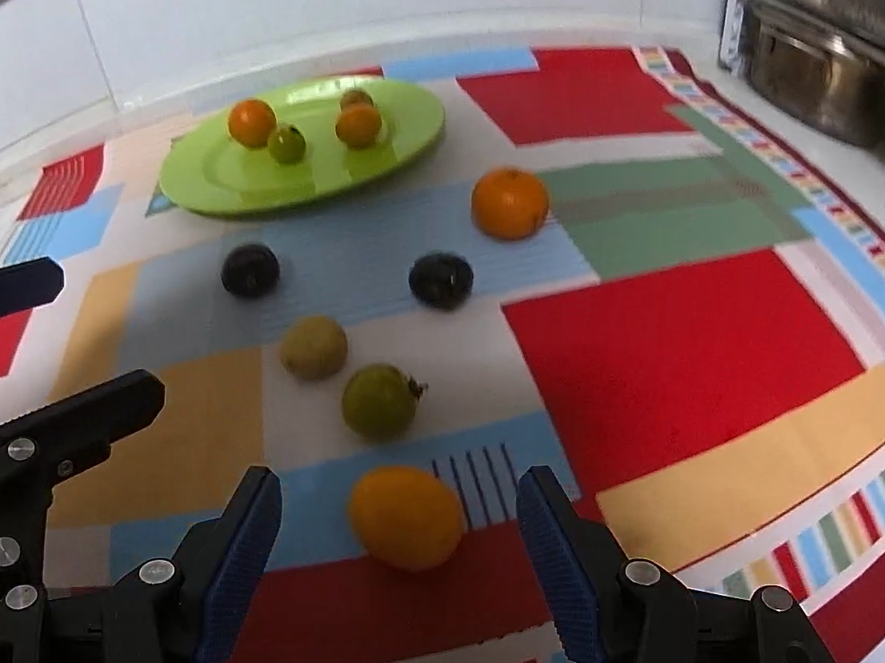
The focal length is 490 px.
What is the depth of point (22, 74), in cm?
34.0
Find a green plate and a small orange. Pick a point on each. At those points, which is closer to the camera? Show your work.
Green plate: at (211, 173), depth: about 33.3 cm
Small orange: at (509, 198), depth: about 23.6 cm
Comparison: 23.6 < 33.3
Closer: small orange
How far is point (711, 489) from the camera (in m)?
0.154
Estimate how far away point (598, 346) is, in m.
0.204
